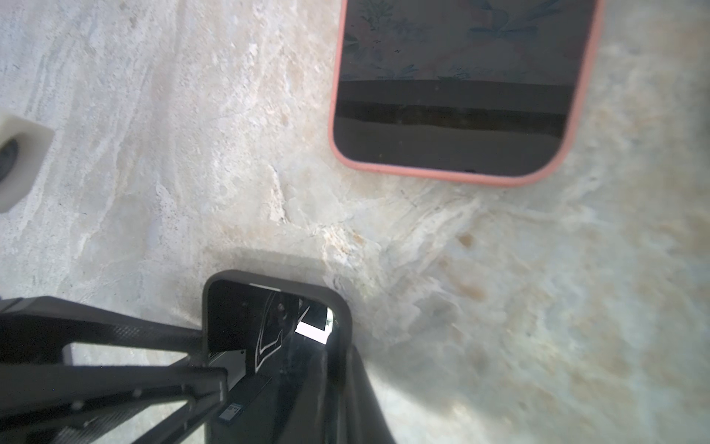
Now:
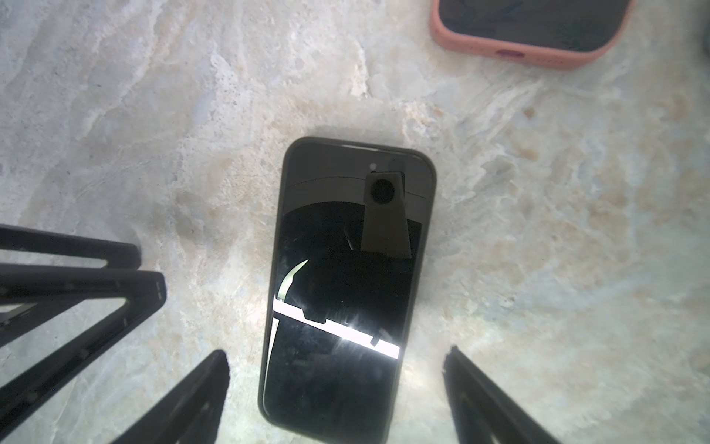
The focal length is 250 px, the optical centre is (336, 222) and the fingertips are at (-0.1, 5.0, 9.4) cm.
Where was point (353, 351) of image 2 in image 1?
out of view
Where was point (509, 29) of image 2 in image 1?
[416, 154]
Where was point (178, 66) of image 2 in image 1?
[134, 195]
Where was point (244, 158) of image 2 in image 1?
[187, 280]
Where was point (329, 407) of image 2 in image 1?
out of view
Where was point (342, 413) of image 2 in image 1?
out of view
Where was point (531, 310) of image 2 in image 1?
out of view
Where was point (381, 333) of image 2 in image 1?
out of view
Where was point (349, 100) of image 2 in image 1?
[269, 226]
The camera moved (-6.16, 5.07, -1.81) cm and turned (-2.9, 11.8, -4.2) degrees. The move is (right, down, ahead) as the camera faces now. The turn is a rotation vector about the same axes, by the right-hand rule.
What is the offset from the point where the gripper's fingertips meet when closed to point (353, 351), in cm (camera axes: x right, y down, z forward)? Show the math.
Match in image 1: out of view, so can't triangulate
Depth by eye ≈ 12.9 cm
Right of the camera ≈ 0.9 cm
Down from the camera ≈ 6.2 cm
From the fingertips = (right, down, depth) − fingertips = (0.9, 6.2, 12.9) − (-0.1, 5.0, 9.4) = (1.0, 1.2, 3.5) cm
Between the fingers? no
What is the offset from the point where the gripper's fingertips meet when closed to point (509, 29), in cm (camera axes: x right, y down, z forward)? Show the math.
Match in image 1: (416, 154)
Lens distortion: small
With the camera's turn undone = (416, 154) rotated by (2.9, -11.8, 4.2) degrees = (368, 148)
Parallax in x = 368 − 509 = -141 px
Pixels from centre = 368 − 336 = 32 px
Depth = (focal length × move right − pixels from centre × move ahead) / parallax = (250 × (-6.16) − 32 × (-1.81)) / (-141) = (-1540 − (-57.92)) / (-141) = -1482.08 / (-141) = 10.5 cm
Right of the camera ≈ 7.3 cm
Down from the camera ≈ -7.6 cm
From the fingertips = (right, down, depth) − fingertips = (7.3, -7.6, 10.5) − (-0.1, 5.0, 9.4) = (7.4, -12.6, 1.1) cm
Between the fingers? no
